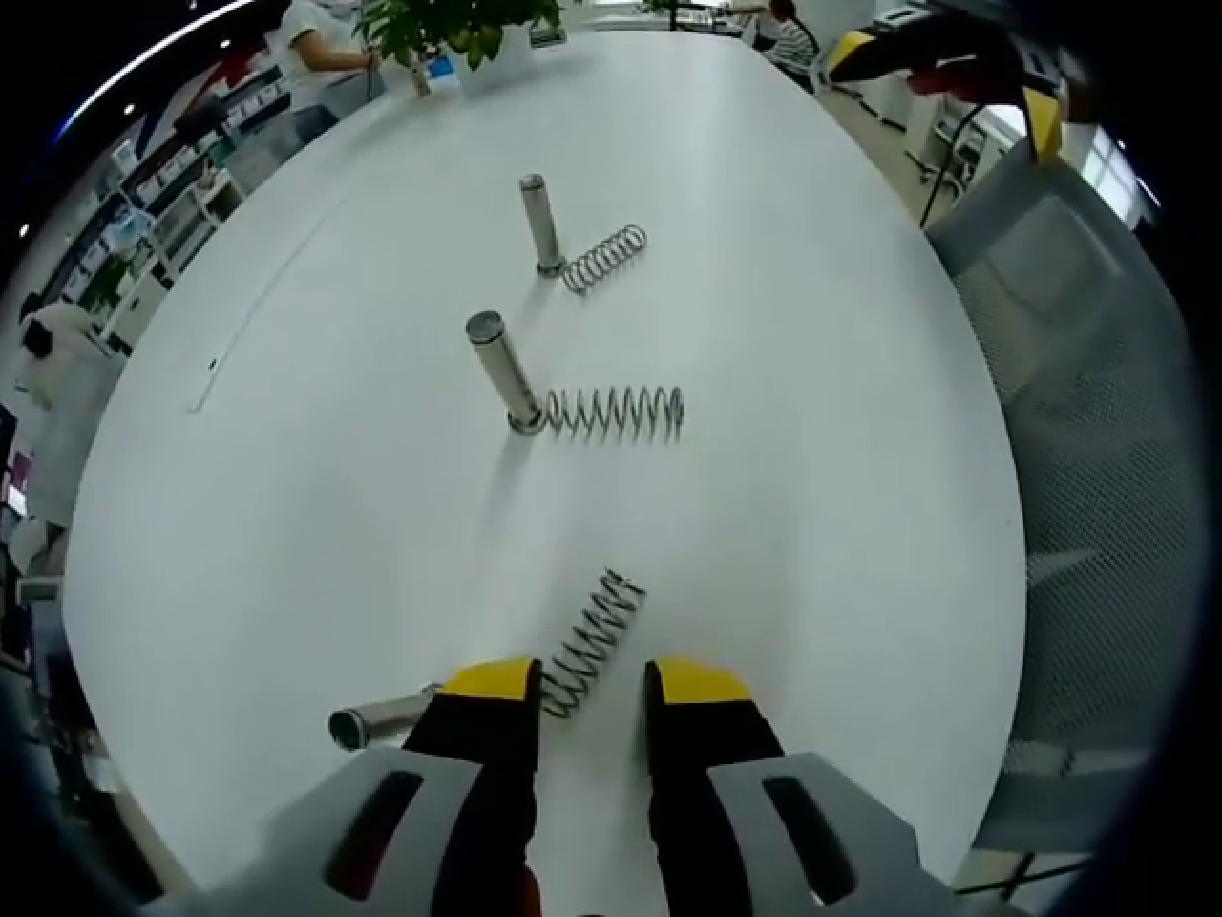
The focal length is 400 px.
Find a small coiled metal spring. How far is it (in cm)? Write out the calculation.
Position in the image: (625, 409)
Edges: (547, 409), (682, 409)
Apparent size = 682 - 547 = 135 px
Real size ≈ 5.5 cm
Depth = focal length * real size / apparent size = 400 * 5.5 / 135 = 16.3 cm
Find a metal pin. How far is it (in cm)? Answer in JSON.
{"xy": [485, 329], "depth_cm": 11.1}
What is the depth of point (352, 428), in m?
0.17
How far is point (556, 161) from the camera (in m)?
0.26
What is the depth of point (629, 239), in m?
0.20
